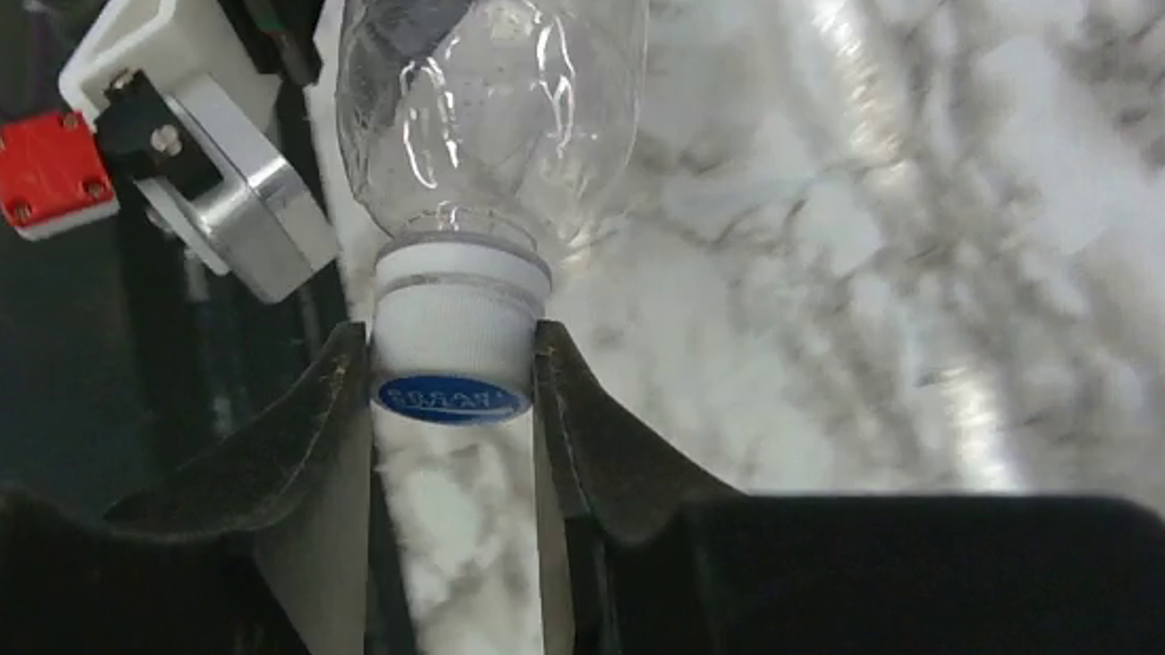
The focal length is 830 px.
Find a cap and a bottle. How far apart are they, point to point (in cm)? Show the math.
Cap: pixel (457, 301), depth ≈ 13.5 cm
Bottle: pixel (491, 55), depth ≈ 14.7 cm
Difference across the image ≈ 4.3 cm
Depth difference = 14.7 − 13.5 = 1.2 cm
Straight-line distance = √(difference across the image² + depth difference²) = √(4.3² + 1.2²) = 4.5 cm
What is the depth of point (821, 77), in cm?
37.3
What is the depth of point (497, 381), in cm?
13.3
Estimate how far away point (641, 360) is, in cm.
40.5
